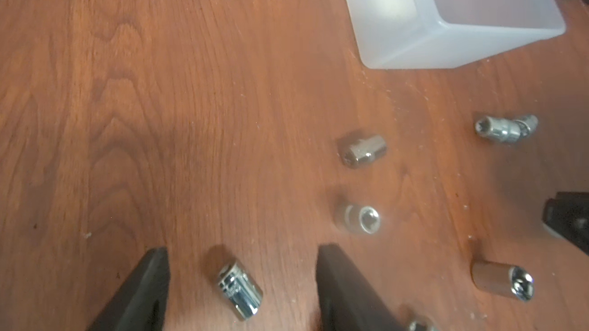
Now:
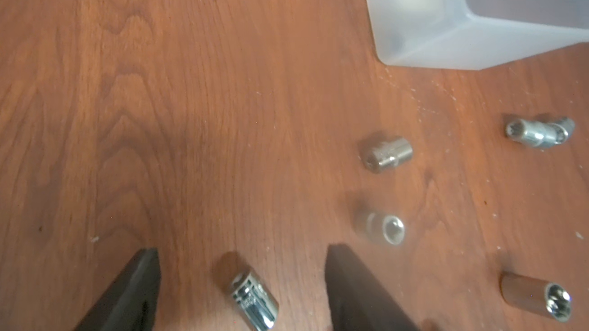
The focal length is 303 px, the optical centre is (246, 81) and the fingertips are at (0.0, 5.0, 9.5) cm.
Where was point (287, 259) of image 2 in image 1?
[271, 251]
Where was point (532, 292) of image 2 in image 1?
[500, 277]
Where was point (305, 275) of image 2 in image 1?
[288, 265]
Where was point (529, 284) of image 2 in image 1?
[498, 269]
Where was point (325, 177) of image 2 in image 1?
[307, 173]
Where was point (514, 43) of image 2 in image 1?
[481, 44]
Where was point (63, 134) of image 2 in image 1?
[56, 136]
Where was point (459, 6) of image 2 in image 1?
[432, 15]
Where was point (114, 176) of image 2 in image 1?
[105, 176]
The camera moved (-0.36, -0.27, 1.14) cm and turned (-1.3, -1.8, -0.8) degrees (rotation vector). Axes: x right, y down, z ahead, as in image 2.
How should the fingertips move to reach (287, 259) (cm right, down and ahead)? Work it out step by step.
In image 1: (271, 251)
Lens distortion: small
Corrected for the turn = (271, 251) rotated by (1.3, 1.8, 0.8) degrees = (278, 243)
Shift in y = 243 - 259 = -16 px
Pixels from centre = 243 - 81 = 162 px
Depth = (focal length · move down - pixels from centre · move ahead) / shift = (303 · (-0.27) - 162 · 1.14) / (-16) = (-81.81 - 184.68) / (-16) = -266.49 / (-16) = 16.7 cm
Right of the camera ≈ 2.3 cm
Down from the camera ≈ 9.2 cm
Offset = (right, down, depth) - fingertips = (2.3, 9.2, 16.7) - (0.0, 5.0, 9.5) = (2.3, 4.2, 7.2) cm
Would the fingertips close on that exact spot? no
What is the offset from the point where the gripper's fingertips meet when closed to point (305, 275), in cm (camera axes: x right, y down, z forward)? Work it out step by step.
In image 1: (288, 265)
Lens distortion: small
Corrected for the turn = (288, 265) rotated by (1.3, 1.8, 0.8) degrees = (295, 257)
Shift in y = 257 - 275 = -18 px
Pixels from centre = 257 - 81 = 176 px
Depth = (focal length · move down - pixels from centre · move ahead) / shift = (303 · (-0.27) - 176 · 1.14) / (-18) = (-81.81 - 200.64) / (-18) = -282.45 / (-18) = 15.7 cm
Right of the camera ≈ 3.1 cm
Down from the camera ≈ 9.4 cm
Offset = (right, down, depth) - fingertips = (3.1, 9.4, 15.7) - (0.0, 5.0, 9.5) = (3.1, 4.4, 6.2) cm
Would the fingertips close on that exact spot? no
